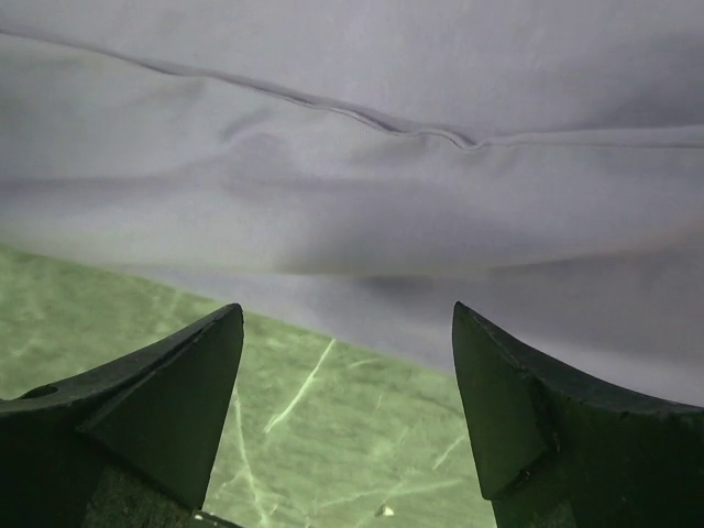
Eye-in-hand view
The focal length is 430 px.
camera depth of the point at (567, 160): 0.14 m
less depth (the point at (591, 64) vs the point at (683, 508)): the point at (683, 508)
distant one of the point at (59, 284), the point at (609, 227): the point at (59, 284)
